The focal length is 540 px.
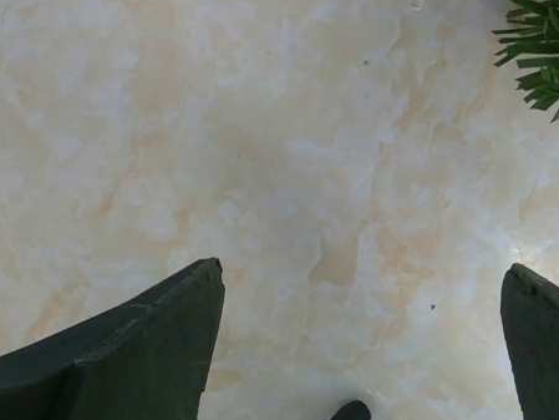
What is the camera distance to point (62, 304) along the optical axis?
0.41 metres

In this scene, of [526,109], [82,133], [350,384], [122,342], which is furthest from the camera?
[82,133]

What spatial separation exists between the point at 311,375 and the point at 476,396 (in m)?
0.10

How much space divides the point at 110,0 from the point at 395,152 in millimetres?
229

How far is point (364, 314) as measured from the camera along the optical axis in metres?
0.34

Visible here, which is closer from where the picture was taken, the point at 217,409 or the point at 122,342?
the point at 122,342

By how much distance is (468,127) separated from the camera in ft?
1.04

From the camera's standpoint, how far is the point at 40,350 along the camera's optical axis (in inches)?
3.68

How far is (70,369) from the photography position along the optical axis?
8.3 centimetres

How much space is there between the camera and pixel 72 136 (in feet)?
1.34

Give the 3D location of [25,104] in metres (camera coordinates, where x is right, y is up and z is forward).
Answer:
(-0.183, 0.077, 0.420)

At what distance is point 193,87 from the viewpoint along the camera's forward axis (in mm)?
376

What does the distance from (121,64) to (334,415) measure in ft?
0.91

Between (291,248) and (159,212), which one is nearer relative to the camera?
(291,248)

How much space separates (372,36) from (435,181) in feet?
0.33

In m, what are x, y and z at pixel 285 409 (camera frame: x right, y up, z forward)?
(0.005, -0.131, 0.357)

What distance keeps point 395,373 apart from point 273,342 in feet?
0.27

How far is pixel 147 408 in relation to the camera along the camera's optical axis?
0.10 meters

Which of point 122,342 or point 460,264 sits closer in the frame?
point 122,342

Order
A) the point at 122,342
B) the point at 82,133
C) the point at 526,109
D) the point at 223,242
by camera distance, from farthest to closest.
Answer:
the point at 82,133, the point at 223,242, the point at 526,109, the point at 122,342

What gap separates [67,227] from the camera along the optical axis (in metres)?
0.41

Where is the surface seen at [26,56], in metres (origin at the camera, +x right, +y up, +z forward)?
(-0.182, 0.112, 0.419)
